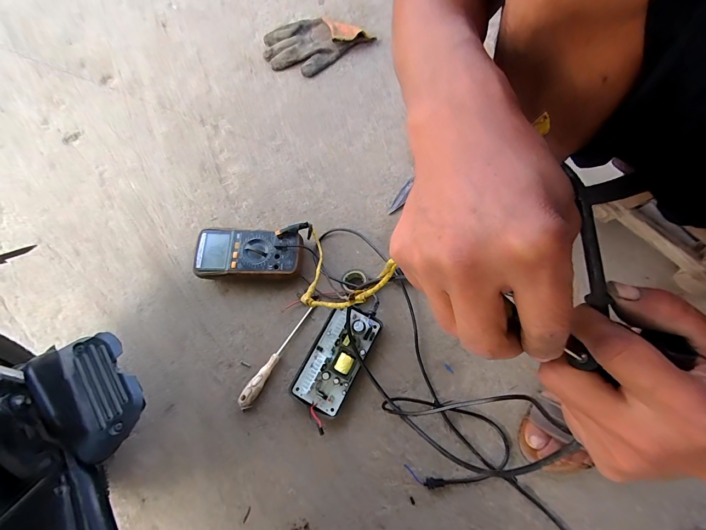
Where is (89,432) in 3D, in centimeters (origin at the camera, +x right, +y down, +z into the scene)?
(-29.2, 18.5, 36.9)

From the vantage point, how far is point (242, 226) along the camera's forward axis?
646 millimetres

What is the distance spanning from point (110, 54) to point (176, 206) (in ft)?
1.434

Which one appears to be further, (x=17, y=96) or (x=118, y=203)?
(x=17, y=96)

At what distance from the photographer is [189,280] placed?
615 mm

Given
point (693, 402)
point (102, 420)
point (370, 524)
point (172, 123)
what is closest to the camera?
point (693, 402)

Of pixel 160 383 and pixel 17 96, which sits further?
pixel 17 96

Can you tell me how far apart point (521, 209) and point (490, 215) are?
0.040 ft

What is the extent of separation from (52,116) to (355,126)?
2.218 feet

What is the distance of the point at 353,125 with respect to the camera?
0.686 m

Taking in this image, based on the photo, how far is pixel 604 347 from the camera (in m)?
0.172

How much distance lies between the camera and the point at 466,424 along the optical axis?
19.81 inches

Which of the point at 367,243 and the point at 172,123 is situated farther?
the point at 172,123

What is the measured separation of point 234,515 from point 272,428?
4.99 inches

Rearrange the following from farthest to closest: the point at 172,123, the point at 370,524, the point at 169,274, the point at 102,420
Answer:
the point at 172,123 > the point at 169,274 > the point at 370,524 > the point at 102,420

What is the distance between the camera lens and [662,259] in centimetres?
52.4

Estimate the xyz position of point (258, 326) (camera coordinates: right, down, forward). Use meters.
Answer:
(-0.164, 0.108, 0.581)

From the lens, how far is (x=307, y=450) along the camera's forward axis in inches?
19.85

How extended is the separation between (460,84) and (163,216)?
645 mm

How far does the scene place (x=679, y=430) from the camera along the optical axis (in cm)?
15.6

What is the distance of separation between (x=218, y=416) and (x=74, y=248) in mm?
441

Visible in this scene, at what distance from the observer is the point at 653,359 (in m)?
0.161

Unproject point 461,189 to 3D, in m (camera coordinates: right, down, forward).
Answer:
(0.052, -0.036, 0.161)
